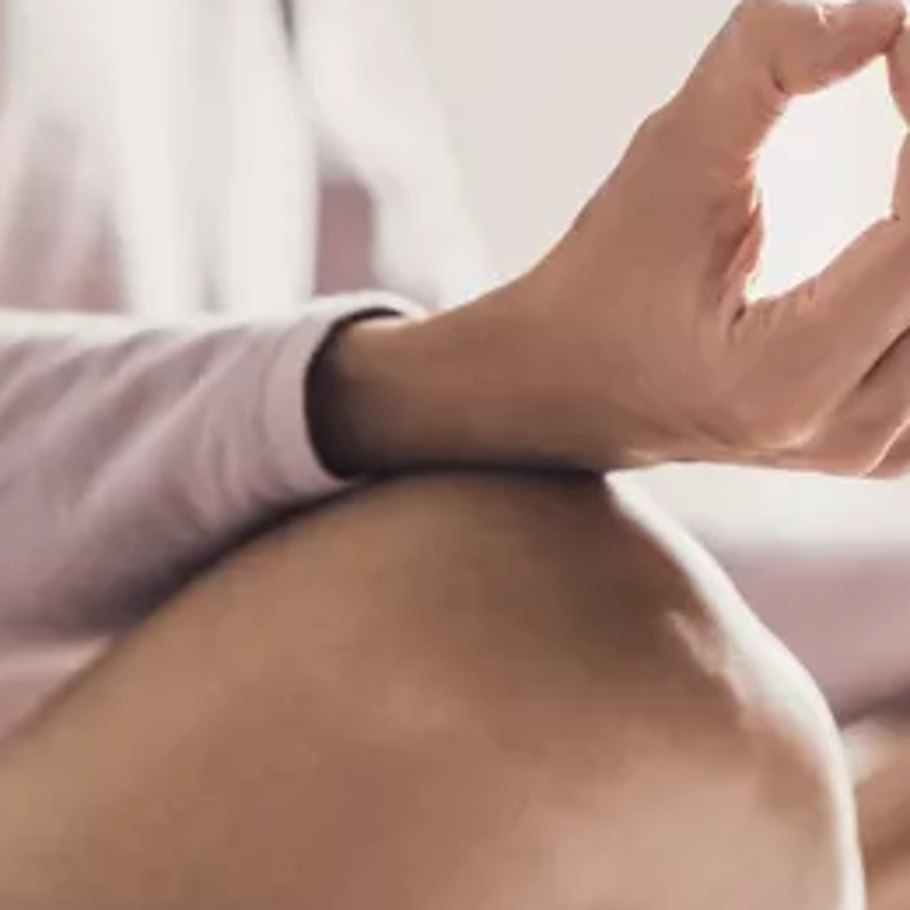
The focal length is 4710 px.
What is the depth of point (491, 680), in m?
1.299
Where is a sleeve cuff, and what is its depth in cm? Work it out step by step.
Position in the image: (292, 397)
Opposite edges: (271, 498), (344, 295)
Size in pixels = √((344 − 271)² + (498 − 295)²) = 216 px
True size ≈ 6.3 cm
Distance from the camera = focal length × true size / size in pixels = 4710 × 6.3 / 216 = 137.4 cm
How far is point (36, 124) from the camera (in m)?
1.783
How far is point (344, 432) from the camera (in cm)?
138.9
